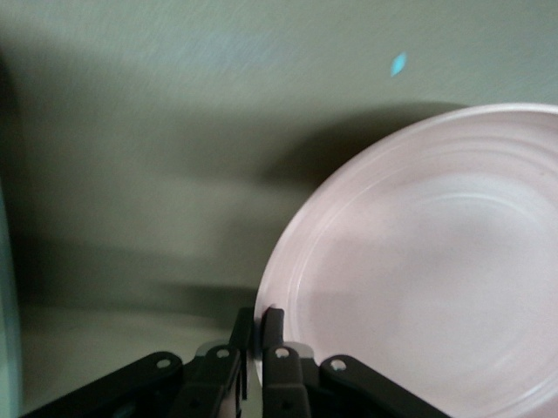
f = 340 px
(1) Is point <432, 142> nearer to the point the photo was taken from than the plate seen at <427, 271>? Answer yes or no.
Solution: Yes.
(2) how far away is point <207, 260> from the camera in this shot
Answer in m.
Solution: 0.168 meters.
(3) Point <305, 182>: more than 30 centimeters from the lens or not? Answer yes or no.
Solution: No.
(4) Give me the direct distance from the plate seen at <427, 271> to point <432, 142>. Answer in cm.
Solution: 7.1 centimeters.
